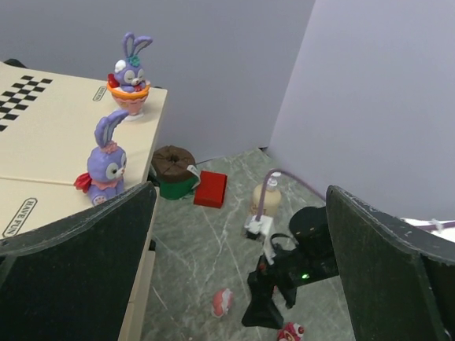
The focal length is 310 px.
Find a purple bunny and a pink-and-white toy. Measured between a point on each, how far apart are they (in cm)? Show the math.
Purple bunny: pixel (128, 74), depth ≈ 36.0 cm
Pink-and-white toy: pixel (223, 298), depth ≈ 62.7 cm
Offset in the image plane ≈ 39.8 cm
Depth offset = 62.7 − 36.0 = 26.7 cm
Total distance = √(offset in the image plane² + depth offset²) = √(39.8² + 26.7²) = 47.9 cm
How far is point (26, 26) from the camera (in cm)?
53.9
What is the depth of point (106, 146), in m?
0.257
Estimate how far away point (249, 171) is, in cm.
107.9
